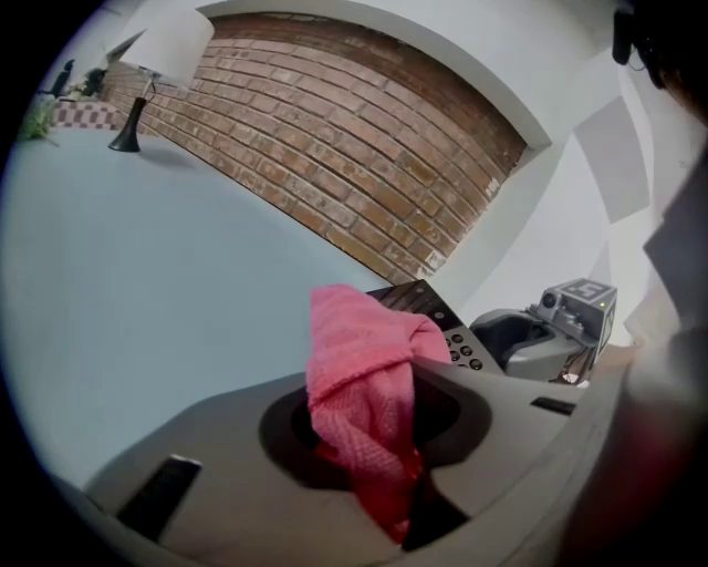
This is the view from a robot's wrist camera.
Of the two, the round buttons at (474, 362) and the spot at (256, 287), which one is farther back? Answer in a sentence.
In terms of distance to the camera, between the round buttons at (474, 362) and the spot at (256, 287) the larger belongs to the spot at (256, 287).
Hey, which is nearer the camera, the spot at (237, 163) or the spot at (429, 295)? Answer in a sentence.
In the comparison between the spot at (237, 163) and the spot at (429, 295), the closer to the camera is the spot at (429, 295).
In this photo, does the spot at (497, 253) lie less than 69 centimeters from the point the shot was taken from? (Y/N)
Y
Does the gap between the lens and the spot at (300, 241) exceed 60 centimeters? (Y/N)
N
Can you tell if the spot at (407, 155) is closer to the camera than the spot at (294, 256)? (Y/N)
N
